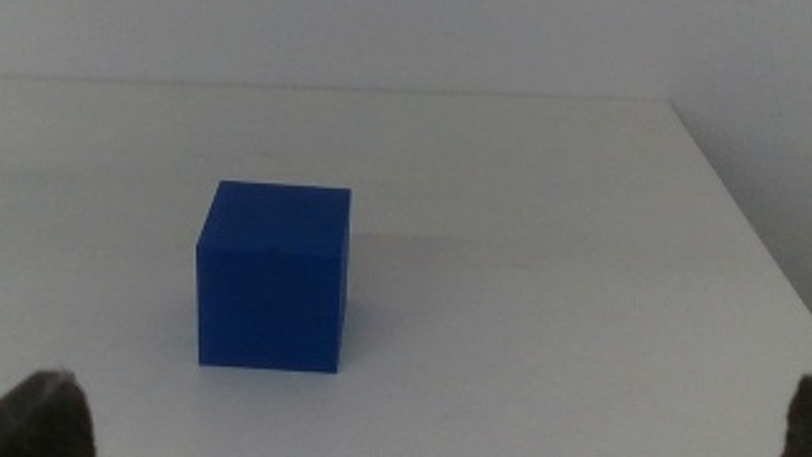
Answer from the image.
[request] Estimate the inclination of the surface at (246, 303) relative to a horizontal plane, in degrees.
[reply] 85
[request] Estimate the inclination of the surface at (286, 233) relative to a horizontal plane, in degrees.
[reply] 2
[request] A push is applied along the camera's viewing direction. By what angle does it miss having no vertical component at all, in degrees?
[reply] 29
